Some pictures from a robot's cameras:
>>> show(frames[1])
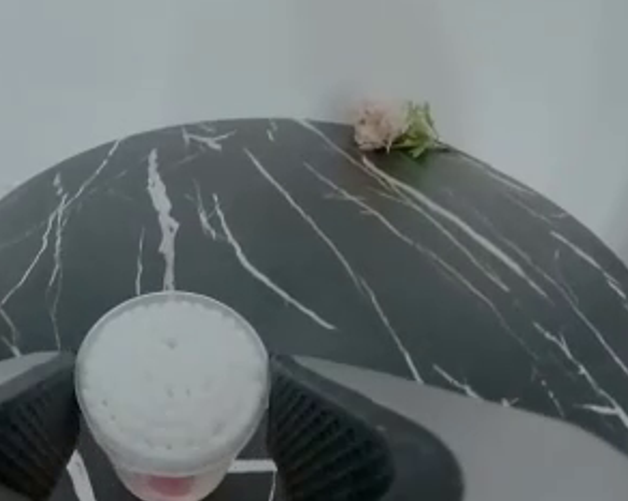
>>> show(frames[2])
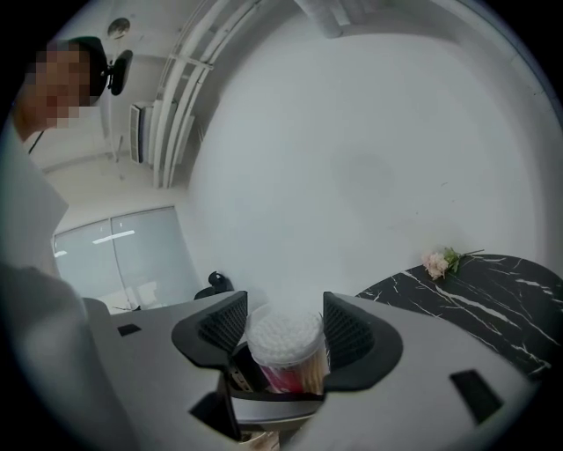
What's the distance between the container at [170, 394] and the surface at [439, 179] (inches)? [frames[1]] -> 20.5 inches
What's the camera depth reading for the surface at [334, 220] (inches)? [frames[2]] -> 25.9 inches
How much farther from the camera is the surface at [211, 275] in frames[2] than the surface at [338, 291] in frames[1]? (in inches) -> 60.4 inches
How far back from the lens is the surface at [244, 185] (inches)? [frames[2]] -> 40.5 inches
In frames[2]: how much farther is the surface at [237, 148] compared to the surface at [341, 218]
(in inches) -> 14.3 inches
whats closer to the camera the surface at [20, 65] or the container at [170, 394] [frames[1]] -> the container at [170, 394]
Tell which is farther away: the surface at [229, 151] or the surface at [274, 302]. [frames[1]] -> the surface at [229, 151]
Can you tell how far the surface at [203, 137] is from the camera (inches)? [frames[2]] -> 53.8 inches
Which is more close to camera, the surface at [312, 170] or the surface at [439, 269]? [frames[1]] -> the surface at [439, 269]
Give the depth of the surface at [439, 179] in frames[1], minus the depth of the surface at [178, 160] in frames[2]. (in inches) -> -42.5 inches
